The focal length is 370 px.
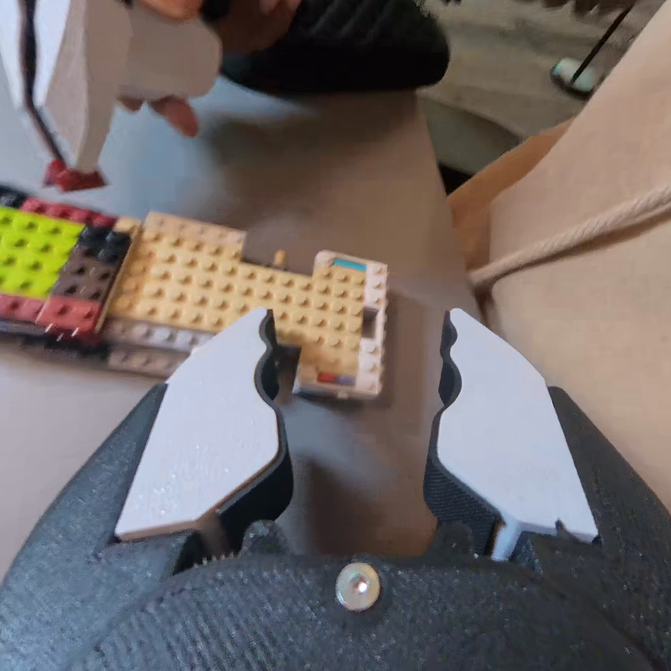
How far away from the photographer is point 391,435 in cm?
16.4

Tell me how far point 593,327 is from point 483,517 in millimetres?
119

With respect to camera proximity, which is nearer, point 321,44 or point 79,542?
point 79,542

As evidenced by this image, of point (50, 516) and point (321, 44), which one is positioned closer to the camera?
point (50, 516)

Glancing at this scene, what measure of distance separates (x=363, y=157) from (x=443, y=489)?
212 mm

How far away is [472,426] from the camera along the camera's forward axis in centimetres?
7.8

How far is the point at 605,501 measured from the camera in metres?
0.061

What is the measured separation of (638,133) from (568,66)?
235.3 cm

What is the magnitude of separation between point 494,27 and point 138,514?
2.539 m

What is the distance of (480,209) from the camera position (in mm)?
231

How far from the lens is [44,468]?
13.7 centimetres

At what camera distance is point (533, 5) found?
201.5 cm

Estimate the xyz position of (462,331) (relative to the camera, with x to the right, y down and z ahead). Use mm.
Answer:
(40, -1, 110)

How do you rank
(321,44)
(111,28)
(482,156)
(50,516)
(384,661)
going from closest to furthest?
(384,661), (50,516), (111,28), (321,44), (482,156)

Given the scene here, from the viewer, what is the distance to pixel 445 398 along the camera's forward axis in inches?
3.98

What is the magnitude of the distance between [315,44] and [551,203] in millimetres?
173

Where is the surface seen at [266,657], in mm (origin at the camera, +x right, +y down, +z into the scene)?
(-8, 38, 44)

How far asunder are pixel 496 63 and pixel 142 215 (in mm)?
2154

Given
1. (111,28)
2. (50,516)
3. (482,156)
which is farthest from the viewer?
(482,156)

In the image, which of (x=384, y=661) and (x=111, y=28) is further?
(x=111, y=28)

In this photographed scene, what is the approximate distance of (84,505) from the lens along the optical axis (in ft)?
0.219

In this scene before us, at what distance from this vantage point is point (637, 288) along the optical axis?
0.434ft

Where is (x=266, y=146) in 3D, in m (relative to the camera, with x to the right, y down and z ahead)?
(-0.038, -0.109, 0.216)
